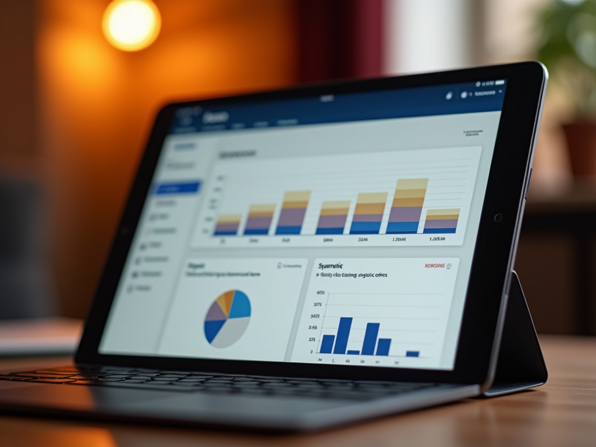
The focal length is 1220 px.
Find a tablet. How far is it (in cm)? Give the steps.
Pixel: (326, 230)
Edge pixels: (94, 302), (530, 170)
Span in the image = sqrt((530 - 94)**2 + (302 - 170)**2) = 456 px
Real span ~ 24.3 cm
Depth = focal length * real span / span in the image = 1220 * 24.3 / 456 = 65.0 cm
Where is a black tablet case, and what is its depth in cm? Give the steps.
Pixel: (518, 348)
Edge pixels: (517, 273), (517, 390)
Span in the image = 390 - 273 = 117 px
Real span ~ 6.1 cm
Depth = focal length * real span / span in the image = 1220 * 6.1 / 117 = 63.6 cm
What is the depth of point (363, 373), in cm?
59.7
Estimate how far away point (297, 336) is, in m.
0.63
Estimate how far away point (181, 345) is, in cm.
66.6
